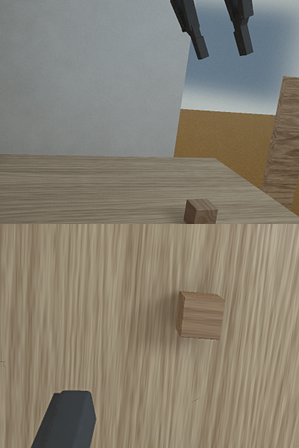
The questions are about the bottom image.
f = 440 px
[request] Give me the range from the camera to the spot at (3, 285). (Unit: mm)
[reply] 338
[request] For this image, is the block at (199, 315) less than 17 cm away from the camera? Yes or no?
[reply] no
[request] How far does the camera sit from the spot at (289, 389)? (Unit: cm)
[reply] 37.3
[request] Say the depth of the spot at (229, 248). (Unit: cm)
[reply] 34.1
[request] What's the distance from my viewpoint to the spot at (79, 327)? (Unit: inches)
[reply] 13.8
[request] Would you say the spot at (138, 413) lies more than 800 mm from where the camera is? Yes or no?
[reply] no
